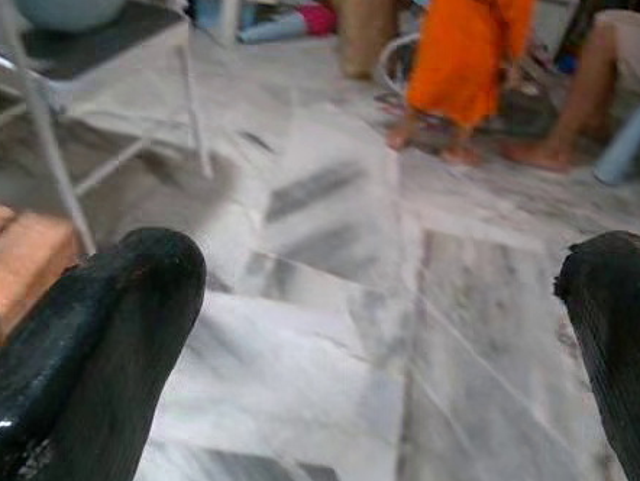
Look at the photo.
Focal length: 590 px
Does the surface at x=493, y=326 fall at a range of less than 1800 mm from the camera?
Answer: Yep.
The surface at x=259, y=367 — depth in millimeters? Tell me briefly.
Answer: Depth: 1049 mm.
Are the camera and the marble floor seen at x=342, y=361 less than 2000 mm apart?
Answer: Yep.
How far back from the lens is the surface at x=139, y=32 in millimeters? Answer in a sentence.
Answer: It's 1051 mm away.
